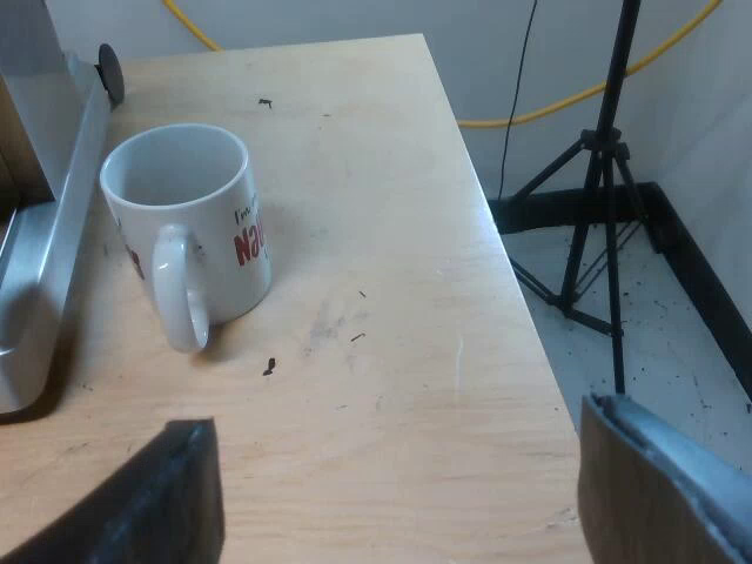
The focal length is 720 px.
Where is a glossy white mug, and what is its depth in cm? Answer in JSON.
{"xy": [189, 229], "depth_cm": 38.9}
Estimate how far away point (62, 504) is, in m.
0.364
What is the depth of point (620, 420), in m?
0.103
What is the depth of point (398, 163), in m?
0.563
